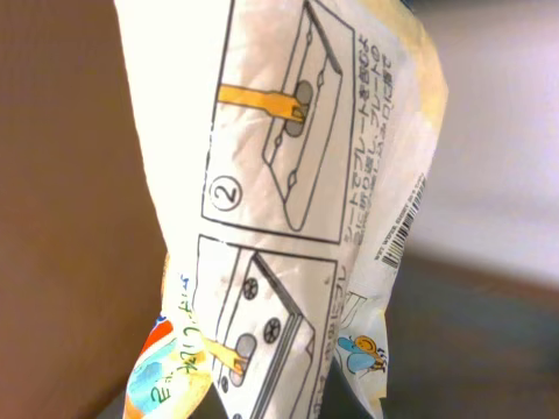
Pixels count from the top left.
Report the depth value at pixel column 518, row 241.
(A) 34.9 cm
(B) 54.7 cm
(B) 54.7 cm
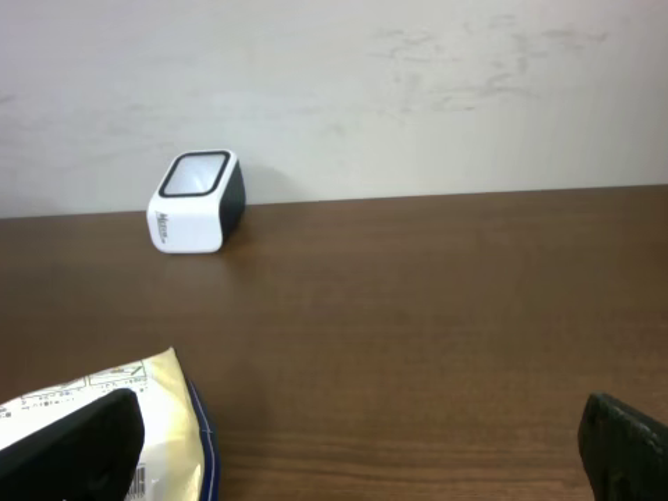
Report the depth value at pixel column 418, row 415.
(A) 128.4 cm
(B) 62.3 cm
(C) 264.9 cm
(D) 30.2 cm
(D) 30.2 cm
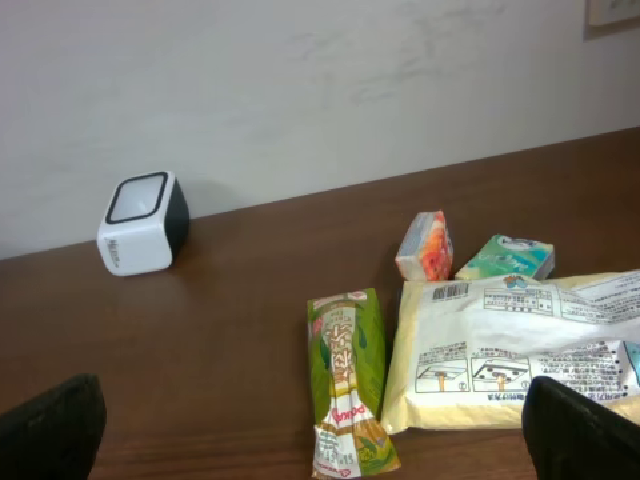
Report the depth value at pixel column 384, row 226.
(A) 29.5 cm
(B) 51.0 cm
(B) 51.0 cm
